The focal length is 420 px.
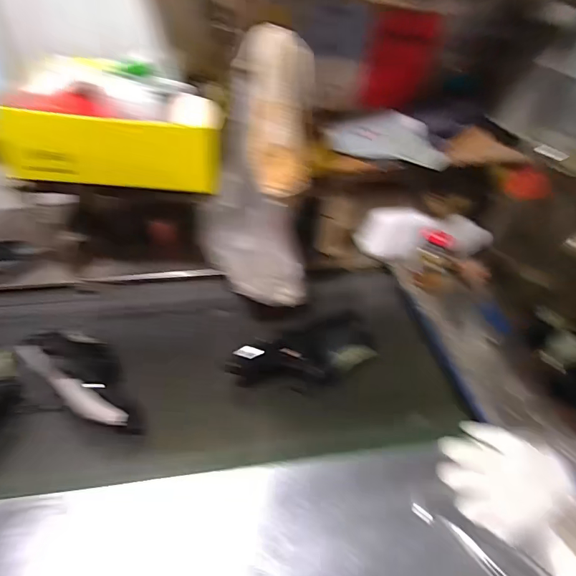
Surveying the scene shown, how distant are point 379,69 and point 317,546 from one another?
922 millimetres

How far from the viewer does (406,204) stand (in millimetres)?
958

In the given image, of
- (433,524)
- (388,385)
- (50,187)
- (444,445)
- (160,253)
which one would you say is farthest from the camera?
(160,253)

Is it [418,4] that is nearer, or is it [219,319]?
[418,4]

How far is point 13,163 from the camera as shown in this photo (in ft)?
2.183

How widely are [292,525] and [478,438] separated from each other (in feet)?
1.009

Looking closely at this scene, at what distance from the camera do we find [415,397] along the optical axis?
825mm

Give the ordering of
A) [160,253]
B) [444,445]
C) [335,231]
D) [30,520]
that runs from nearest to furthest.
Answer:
[30,520] < [444,445] < [335,231] < [160,253]

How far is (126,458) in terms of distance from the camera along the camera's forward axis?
68.6 centimetres

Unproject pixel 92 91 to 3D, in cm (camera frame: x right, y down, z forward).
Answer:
(-33.6, -33.8, 72.2)

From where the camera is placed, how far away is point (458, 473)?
601 mm

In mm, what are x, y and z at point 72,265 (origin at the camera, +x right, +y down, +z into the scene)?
(-486, -51, 946)

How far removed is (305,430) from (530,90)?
0.802 metres

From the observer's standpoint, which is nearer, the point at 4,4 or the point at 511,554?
the point at 511,554

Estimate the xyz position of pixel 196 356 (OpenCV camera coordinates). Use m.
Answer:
(-0.169, 0.127, 0.777)

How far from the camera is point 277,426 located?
0.821 m

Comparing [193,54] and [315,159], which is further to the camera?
[193,54]

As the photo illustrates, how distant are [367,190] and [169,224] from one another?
53.8cm

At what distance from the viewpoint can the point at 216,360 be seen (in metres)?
0.793

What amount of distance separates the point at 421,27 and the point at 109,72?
2.112 feet

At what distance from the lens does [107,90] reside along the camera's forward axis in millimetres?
723

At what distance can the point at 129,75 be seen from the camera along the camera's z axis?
723 mm

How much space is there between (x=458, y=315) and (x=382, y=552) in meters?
0.550
